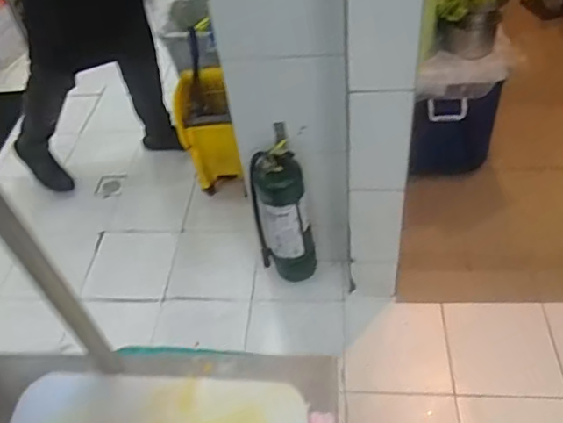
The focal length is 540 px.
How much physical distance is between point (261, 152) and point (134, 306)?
0.762 m

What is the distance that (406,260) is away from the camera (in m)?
2.015

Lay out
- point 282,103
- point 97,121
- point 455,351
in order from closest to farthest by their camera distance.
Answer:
point 282,103 → point 455,351 → point 97,121

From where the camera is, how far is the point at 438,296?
79.36 inches

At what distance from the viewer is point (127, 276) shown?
1.912 m

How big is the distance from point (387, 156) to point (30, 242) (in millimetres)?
1338

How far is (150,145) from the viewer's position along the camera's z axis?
2277 millimetres

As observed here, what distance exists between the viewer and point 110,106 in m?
2.166

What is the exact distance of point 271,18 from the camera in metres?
1.218

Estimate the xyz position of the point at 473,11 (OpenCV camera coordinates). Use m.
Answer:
(0.647, -0.674, 1.810)

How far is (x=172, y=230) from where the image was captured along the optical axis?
202.6 cm

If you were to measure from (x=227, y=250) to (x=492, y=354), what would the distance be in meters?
0.920

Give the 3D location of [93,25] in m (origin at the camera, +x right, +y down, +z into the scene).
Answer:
(-0.669, -0.663, 1.905)

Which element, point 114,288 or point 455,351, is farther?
point 114,288

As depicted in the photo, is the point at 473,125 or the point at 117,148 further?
the point at 117,148

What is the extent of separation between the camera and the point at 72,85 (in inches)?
78.27

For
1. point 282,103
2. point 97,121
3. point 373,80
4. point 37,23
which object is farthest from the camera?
point 97,121

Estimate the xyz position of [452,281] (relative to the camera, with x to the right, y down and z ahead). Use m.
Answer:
(0.644, 0.262, 2.013)

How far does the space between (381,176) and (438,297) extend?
2.807 feet

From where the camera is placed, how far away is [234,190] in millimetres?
2066

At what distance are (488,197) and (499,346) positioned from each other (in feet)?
2.667

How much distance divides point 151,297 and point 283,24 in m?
1.055
